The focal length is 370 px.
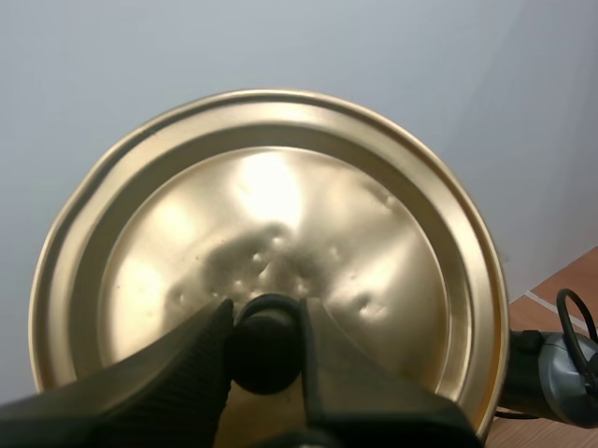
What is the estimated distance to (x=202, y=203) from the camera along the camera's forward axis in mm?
149

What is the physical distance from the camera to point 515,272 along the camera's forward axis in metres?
0.65

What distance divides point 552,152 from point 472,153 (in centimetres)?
16.8

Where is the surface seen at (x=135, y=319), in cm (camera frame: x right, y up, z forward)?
(-6.9, -3.9, 14.6)

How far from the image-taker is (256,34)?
36.9 cm

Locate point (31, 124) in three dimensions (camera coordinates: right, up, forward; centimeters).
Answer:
(-24.9, 9.0, 32.7)

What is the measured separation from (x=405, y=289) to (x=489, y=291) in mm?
31

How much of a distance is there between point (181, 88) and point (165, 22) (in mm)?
58

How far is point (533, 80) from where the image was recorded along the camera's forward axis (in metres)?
0.52

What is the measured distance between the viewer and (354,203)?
5.87 inches

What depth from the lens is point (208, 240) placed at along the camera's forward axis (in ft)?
0.48

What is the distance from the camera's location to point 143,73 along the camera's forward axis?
0.34 m

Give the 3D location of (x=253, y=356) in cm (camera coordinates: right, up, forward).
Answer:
(-1.6, -4.0, 10.9)

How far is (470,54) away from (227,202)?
45.4 centimetres

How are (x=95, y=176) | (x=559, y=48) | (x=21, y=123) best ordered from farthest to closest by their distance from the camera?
(x=559, y=48), (x=21, y=123), (x=95, y=176)

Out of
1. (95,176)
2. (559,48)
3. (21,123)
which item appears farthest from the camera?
(559,48)

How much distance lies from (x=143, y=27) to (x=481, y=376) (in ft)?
1.24

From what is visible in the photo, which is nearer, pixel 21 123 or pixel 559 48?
pixel 21 123

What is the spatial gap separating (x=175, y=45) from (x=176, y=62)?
1.5 cm

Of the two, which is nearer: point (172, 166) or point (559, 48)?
point (172, 166)

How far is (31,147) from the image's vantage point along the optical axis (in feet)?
1.09

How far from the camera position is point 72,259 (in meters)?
0.14

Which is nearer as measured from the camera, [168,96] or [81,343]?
[81,343]
